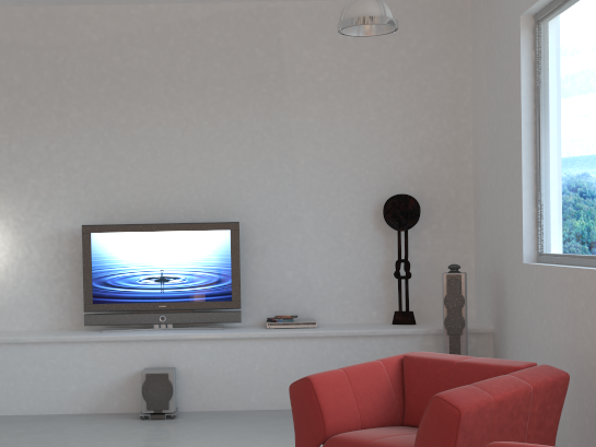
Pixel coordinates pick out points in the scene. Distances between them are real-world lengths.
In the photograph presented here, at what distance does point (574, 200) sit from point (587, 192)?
249 millimetres

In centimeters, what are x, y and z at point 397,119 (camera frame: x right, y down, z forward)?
(87, -91, 867)

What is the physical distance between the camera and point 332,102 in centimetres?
865

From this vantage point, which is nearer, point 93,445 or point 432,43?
point 93,445

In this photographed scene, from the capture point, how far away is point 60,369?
788 cm

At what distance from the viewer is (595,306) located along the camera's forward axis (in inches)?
226

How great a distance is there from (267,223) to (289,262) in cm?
40

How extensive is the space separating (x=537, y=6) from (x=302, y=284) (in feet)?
10.2

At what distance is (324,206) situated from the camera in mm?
8629

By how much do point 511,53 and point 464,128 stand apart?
4.33 feet

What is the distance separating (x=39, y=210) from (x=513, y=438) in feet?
16.9

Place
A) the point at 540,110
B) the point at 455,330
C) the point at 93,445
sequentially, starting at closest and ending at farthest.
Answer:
the point at 93,445, the point at 540,110, the point at 455,330

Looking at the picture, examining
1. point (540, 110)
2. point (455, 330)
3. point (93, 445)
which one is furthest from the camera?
point (455, 330)

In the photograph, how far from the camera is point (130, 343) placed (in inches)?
312

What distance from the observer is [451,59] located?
28.6 feet

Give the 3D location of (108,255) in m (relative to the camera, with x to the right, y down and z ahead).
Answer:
(-1.63, 0.27, 8.27)

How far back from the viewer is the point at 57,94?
8.51 meters

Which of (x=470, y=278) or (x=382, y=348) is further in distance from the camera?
(x=470, y=278)

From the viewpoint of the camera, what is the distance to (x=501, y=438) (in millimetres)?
4664

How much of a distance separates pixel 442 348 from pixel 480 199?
1.35 m

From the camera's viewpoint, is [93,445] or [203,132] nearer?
[93,445]

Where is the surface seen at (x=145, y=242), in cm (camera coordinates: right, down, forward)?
(-131, 16, 829)

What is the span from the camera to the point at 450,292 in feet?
25.4
